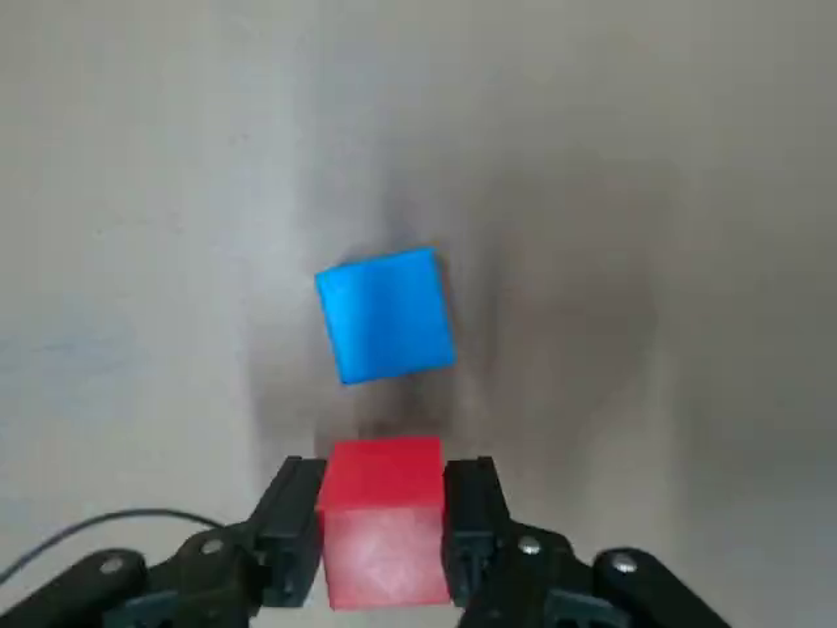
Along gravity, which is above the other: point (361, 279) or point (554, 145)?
point (361, 279)
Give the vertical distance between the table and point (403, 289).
around 3.2 centimetres
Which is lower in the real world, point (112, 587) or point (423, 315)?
point (423, 315)
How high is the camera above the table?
around 18.2 centimetres
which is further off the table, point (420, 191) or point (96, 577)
point (96, 577)
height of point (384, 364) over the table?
around 3.2 centimetres
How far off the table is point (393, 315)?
around 3.2 centimetres
